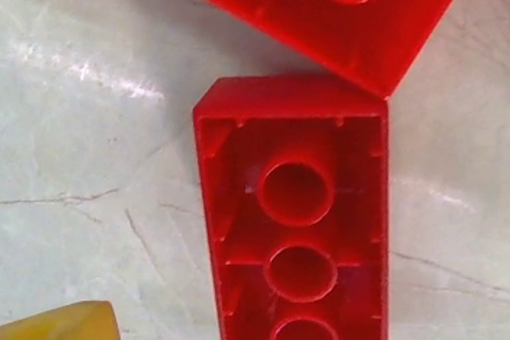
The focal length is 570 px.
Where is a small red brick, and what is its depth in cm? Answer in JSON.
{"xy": [292, 244], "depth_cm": 10.2}
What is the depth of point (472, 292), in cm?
12.7
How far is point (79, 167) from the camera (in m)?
0.124
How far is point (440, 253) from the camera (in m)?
0.124
